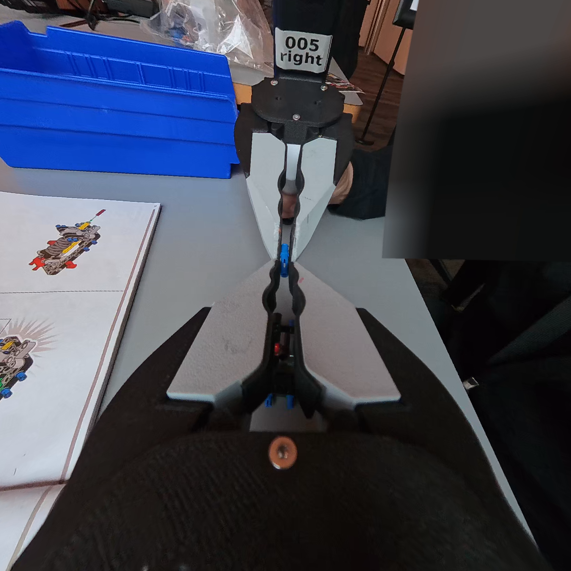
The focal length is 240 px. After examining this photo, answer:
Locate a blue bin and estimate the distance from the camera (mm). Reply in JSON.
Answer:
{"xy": [117, 117], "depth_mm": 267}

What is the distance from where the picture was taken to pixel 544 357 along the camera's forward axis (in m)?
0.18

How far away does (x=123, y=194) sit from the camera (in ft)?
0.97

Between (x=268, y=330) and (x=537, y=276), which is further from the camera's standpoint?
(x=537, y=276)

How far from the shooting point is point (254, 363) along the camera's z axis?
73 mm

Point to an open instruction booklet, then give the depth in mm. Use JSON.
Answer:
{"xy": [77, 309], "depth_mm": 192}

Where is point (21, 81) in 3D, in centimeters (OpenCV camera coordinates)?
(-25.3, -19.6, 23.0)

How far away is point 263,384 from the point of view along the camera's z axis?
72 millimetres

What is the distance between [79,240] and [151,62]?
0.34 m

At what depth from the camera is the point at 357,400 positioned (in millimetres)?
64

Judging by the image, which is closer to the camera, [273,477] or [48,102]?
[273,477]

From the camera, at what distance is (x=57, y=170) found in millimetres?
304

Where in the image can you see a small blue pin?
(284,259)

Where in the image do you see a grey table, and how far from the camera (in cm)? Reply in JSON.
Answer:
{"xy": [197, 216], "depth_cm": 29.1}

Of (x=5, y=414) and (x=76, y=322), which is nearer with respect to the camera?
(x=5, y=414)

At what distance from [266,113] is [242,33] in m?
0.42

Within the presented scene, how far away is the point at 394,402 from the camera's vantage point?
0.208 feet

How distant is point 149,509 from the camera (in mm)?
42

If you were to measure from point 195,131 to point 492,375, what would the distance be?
407 millimetres

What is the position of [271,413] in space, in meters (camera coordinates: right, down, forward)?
(-0.010, 0.092, 0.172)

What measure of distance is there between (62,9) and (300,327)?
2.973 ft
